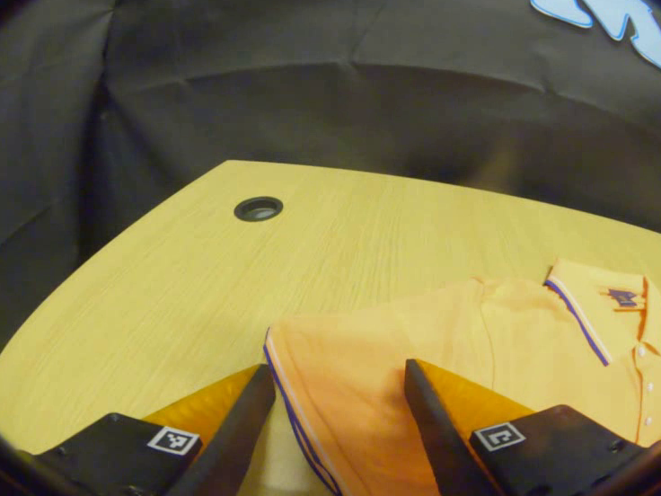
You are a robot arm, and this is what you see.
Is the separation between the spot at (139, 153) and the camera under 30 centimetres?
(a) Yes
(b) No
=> b
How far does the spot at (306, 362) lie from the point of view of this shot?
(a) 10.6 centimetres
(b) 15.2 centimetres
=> b
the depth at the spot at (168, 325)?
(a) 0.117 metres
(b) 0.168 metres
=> b
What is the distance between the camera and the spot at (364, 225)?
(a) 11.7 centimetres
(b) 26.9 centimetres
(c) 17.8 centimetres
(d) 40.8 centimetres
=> b
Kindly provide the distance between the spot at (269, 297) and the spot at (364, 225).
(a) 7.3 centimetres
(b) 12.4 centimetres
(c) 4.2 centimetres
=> b
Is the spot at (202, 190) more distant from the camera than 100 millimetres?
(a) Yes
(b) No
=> a
